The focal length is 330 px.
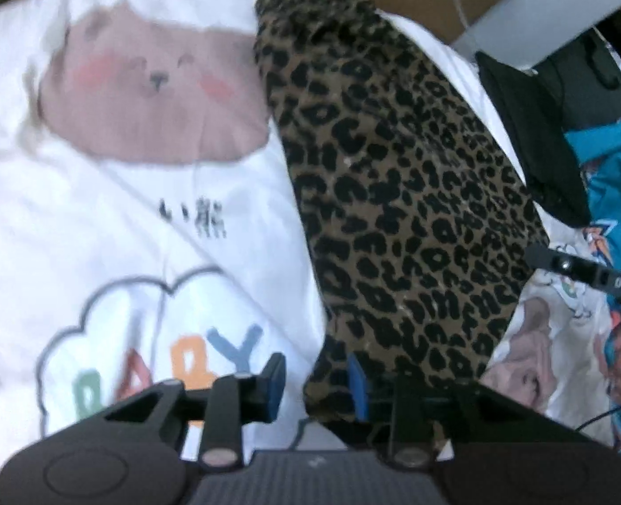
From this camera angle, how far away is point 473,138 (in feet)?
1.073

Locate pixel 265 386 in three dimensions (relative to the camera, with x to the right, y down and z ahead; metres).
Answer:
(-0.015, 0.043, 0.100)

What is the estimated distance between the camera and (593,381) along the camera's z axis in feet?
1.132

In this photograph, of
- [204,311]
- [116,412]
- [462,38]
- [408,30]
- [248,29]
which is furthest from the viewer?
[462,38]

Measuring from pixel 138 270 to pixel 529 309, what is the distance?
0.350 m

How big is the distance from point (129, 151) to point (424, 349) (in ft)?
0.779

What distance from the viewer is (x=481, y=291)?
259 millimetres

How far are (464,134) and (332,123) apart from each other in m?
0.179

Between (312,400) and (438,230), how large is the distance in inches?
6.57

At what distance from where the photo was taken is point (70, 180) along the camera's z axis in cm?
16.1

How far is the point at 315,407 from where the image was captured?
164 mm

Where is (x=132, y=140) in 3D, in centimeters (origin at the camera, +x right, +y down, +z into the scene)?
(-11.6, -7.6, 18.5)

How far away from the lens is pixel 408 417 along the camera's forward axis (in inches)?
2.99

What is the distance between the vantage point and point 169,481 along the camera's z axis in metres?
0.042

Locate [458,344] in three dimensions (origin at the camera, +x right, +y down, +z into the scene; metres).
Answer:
(0.112, 0.067, 0.225)

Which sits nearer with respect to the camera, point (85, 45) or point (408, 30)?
point (85, 45)

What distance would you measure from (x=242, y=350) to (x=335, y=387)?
5.4cm

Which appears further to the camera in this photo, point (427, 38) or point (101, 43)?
point (427, 38)

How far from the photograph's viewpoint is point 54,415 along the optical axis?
118 mm

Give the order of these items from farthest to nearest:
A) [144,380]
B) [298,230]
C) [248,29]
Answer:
[248,29] > [298,230] > [144,380]

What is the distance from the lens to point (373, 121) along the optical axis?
245 mm

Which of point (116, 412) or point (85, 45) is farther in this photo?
point (85, 45)

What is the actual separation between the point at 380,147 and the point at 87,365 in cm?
25.0
